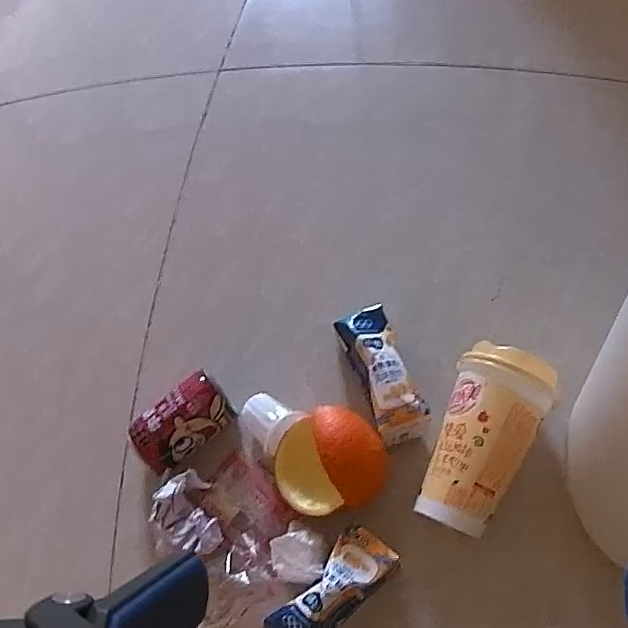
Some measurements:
**Question:** If the yellow cup at (484, 441) were in the middle of the frame, which direction, left or right, would the camera turn to put the red can at (181, 420) there instead?
**Answer:** left

**Question:** Of the right or left border of the picture, which does the red can at (181, 420) sit away from?
**Answer:** right

